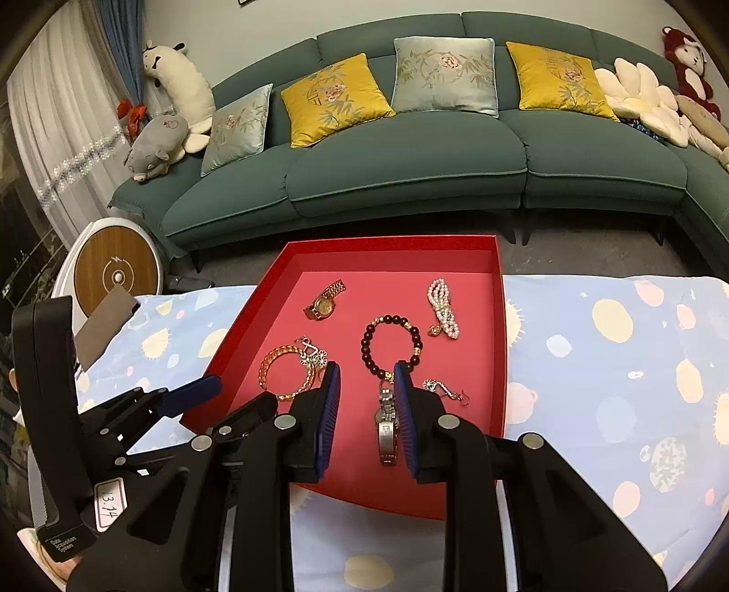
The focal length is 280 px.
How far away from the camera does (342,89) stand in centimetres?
89.0

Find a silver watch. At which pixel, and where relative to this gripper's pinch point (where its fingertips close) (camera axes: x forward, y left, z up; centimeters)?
(387, 423), offset (5.6, -1.5, -5.5)

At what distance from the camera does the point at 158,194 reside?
987 mm

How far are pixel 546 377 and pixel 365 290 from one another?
0.20 metres

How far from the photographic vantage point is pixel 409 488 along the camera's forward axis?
0.525 ft

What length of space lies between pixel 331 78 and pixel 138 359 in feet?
3.84

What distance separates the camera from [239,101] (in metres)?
1.04

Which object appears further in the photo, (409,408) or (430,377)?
(430,377)

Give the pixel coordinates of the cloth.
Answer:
(615,364)

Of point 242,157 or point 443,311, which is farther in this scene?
point 242,157

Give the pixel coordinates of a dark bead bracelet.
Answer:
(392, 346)

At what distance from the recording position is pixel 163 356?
12.66 inches

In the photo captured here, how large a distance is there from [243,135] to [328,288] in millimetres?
1121

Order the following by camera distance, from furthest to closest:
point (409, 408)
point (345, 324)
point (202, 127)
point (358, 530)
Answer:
point (202, 127) → point (345, 324) → point (358, 530) → point (409, 408)

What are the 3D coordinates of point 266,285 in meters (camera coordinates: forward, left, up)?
(0.297, 0.108, 0.011)

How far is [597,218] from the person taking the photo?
32.09 inches

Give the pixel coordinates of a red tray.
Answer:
(499, 346)

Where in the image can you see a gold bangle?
(287, 371)

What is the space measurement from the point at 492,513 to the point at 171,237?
4.441ft

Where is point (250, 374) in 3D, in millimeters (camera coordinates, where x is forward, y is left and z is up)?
(265, 118, -82)

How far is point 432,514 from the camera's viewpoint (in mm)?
141

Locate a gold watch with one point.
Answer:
(324,300)

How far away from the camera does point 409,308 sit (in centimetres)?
27.6
